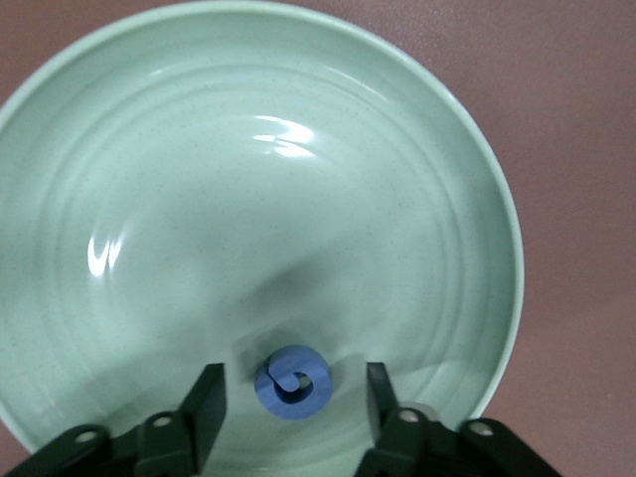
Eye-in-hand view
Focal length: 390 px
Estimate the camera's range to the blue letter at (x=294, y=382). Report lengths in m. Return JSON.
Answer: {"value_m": 0.156}
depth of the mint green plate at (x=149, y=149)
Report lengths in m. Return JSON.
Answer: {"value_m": 0.142}
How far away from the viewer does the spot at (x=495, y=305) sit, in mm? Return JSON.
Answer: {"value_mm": 145}
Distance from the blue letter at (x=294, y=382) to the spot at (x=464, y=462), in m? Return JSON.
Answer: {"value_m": 0.074}
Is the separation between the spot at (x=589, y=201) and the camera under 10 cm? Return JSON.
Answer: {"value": false}
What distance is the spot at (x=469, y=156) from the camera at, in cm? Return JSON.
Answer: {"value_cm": 13.1}
